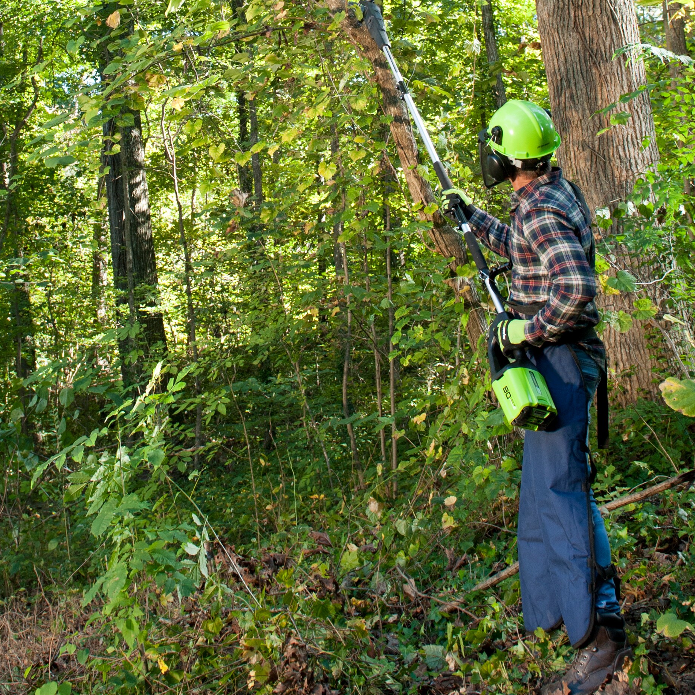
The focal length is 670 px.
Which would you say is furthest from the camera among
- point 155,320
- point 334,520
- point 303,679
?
point 155,320

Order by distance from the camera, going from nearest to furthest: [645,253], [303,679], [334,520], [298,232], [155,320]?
[303,679] → [645,253] → [334,520] → [298,232] → [155,320]

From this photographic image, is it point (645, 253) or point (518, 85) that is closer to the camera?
point (645, 253)

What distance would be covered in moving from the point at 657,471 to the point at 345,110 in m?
3.27

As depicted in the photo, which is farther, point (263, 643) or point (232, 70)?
point (232, 70)

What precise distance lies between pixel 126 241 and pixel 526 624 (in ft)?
26.5

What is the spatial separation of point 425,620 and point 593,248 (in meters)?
2.13

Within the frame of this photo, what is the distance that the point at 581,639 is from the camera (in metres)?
2.75

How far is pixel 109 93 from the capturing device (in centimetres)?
453

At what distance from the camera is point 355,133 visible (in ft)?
16.9

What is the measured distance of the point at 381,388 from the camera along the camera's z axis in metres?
6.98

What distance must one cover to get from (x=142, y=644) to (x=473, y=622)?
1655 mm

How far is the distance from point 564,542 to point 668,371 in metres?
2.79

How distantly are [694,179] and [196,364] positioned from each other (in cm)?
497

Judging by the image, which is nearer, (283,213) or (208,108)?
(208,108)

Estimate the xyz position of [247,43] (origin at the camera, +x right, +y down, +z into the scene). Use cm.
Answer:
(-79, -241, 526)

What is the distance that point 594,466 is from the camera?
3052 mm

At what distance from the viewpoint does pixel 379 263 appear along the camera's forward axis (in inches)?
318

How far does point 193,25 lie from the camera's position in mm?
4364

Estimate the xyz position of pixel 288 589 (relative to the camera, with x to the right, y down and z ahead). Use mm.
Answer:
(-324, 1325, 3679)

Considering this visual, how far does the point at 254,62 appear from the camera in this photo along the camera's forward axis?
466cm

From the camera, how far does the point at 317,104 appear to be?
168 inches

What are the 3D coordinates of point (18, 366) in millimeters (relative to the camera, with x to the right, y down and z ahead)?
(-5430, 316, 11077)
